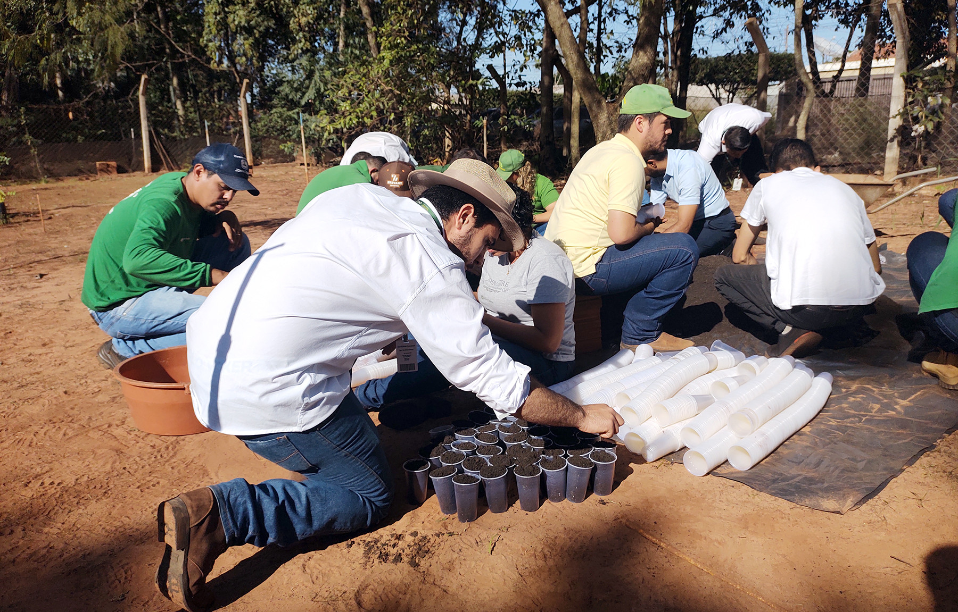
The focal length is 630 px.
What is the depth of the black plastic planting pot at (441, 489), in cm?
258.6
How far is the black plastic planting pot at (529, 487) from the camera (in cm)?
257.6
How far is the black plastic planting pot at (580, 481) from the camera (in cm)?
261.1
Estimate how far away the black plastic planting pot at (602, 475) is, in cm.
265.4
